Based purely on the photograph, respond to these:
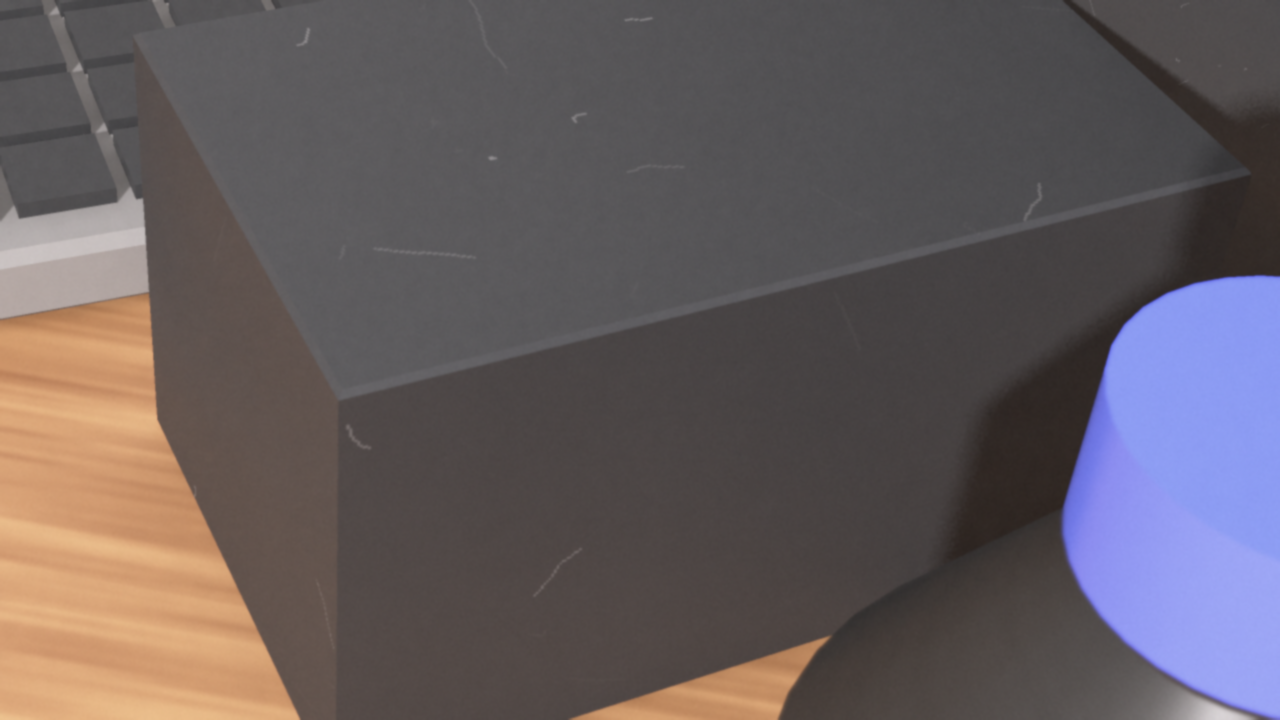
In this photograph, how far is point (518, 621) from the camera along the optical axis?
294 millimetres

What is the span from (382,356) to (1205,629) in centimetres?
13.4

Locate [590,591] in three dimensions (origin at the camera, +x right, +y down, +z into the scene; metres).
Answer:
(-0.007, 0.031, 0.297)

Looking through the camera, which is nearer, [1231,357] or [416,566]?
[1231,357]

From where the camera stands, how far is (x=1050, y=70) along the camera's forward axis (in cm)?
31.8

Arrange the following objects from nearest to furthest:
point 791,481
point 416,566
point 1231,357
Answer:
1. point 1231,357
2. point 416,566
3. point 791,481

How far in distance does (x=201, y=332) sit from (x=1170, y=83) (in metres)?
0.157

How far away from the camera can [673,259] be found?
27.8 centimetres

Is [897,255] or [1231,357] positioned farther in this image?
[897,255]

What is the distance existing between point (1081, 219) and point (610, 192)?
62mm

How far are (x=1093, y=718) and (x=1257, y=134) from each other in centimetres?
23.2

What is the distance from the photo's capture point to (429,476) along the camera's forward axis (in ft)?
0.882

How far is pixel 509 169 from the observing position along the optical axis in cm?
28.9

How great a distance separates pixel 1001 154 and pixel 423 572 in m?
0.095

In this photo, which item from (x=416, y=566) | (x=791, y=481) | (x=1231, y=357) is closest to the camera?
(x=1231, y=357)

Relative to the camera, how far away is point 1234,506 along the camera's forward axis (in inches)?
5.56

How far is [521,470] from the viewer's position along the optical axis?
27.6cm

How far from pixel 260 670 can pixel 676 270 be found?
0.291 feet

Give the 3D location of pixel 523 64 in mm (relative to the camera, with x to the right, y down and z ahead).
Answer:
(-16, -40, 307)

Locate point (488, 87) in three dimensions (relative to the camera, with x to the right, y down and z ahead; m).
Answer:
(-0.020, -0.037, 0.302)

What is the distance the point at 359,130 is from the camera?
0.292 metres

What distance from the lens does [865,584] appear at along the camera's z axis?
1.067 feet
